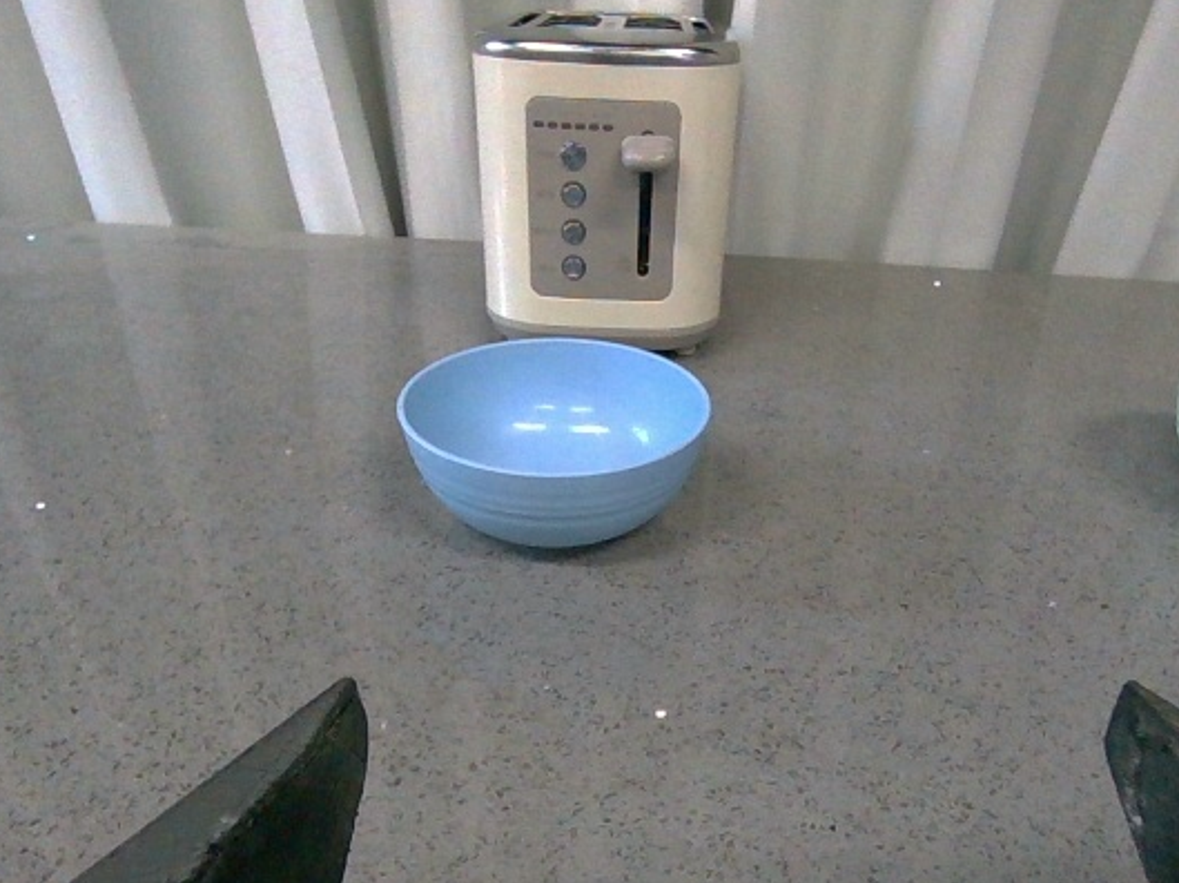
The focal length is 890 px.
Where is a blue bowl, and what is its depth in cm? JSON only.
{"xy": [549, 440], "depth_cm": 43.8}
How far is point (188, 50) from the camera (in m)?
0.734
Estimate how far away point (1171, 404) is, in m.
0.541
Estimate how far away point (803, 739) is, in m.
0.296
